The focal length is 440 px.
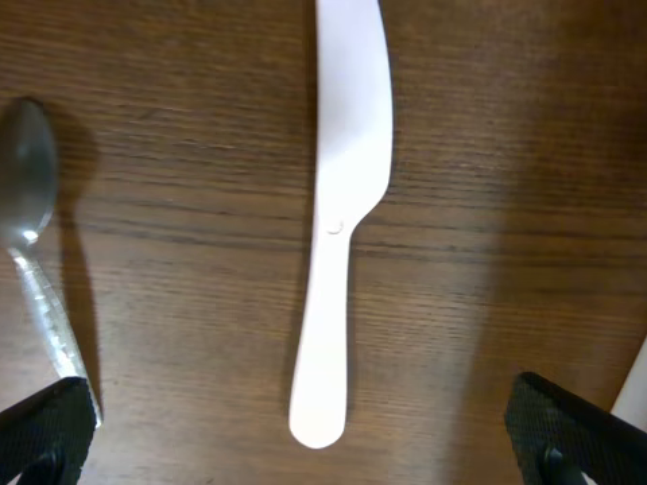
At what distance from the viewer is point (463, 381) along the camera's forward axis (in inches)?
6.68

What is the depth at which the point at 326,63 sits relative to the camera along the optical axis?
12.1 cm

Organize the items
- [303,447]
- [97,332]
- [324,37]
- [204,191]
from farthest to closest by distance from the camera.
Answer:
1. [303,447]
2. [97,332]
3. [204,191]
4. [324,37]

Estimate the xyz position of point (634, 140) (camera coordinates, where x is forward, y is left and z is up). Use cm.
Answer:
(13.3, -9.2, 3.0)

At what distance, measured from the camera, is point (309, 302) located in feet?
0.508

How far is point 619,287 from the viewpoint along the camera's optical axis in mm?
152

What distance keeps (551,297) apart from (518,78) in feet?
0.247

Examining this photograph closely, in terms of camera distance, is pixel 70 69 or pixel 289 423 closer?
pixel 70 69

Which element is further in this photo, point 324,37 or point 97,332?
point 97,332

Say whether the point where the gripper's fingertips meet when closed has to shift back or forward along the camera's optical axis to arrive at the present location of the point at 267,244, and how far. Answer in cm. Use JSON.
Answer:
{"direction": "forward", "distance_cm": 5.2}

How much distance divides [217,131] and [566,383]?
157mm

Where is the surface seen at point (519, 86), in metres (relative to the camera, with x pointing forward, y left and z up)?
(0.126, -0.056, 0.044)

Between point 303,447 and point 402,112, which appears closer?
point 402,112

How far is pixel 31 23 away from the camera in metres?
0.119

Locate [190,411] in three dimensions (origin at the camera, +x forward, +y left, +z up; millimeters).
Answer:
(177, 55, -70)

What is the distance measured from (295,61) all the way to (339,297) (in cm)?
7.7

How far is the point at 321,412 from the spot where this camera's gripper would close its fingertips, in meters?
0.087

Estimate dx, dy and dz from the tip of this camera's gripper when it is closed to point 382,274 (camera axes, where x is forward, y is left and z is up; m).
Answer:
(0.056, -0.025, 0.023)

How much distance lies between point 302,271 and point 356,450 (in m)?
0.088

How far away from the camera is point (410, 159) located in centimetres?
13.5

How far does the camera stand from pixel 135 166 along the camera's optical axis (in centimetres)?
13.6

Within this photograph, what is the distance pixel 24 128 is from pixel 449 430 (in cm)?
18.8

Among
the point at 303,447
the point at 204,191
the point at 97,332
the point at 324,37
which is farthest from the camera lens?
the point at 303,447

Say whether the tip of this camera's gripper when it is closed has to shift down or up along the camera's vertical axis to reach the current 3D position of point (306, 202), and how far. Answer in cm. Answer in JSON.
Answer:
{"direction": "up", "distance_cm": 4.7}

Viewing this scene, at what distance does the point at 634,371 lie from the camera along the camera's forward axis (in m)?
0.160

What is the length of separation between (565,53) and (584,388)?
12.3 centimetres

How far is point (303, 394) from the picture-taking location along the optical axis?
0.172 metres
